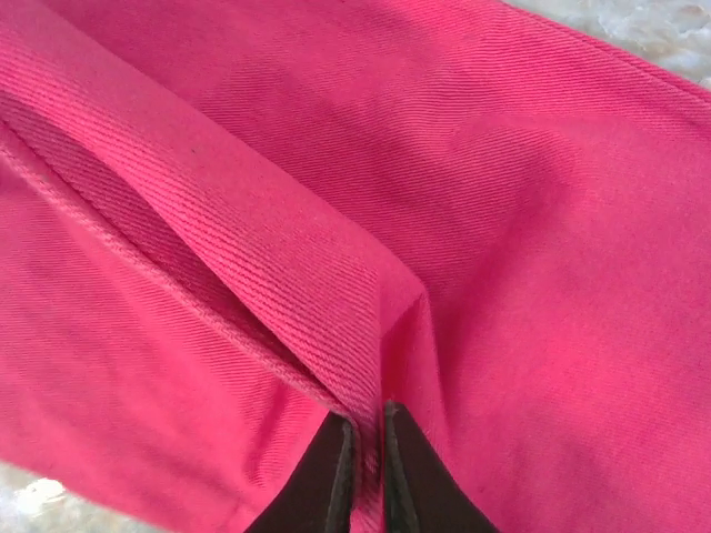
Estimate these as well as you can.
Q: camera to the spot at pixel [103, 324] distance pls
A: 7.9 inches.
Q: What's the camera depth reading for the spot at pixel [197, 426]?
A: 7.4 inches.
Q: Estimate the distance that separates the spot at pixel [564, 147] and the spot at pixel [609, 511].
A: 5.3 inches.
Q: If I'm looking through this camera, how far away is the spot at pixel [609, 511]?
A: 6.1 inches.
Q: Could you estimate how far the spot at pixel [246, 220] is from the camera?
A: 3.9 inches.
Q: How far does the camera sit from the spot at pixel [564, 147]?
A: 6.6 inches.
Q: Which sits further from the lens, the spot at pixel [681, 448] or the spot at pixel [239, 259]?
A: The spot at pixel [681, 448].
